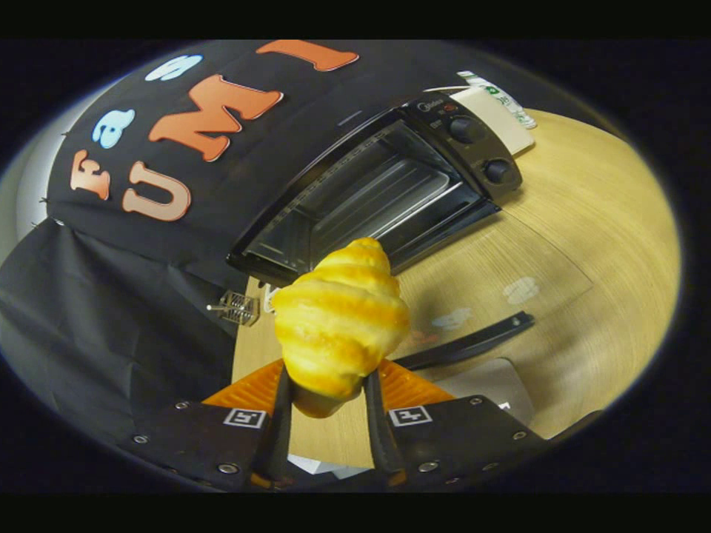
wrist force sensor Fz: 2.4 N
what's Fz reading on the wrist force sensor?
2.4 N
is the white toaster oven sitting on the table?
The toaster oven is black, not white.
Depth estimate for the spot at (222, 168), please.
51.5 cm.
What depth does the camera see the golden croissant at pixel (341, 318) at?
10.1 cm.
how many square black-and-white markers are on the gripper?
There are two square markers on the gripper.
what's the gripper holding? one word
Croissant
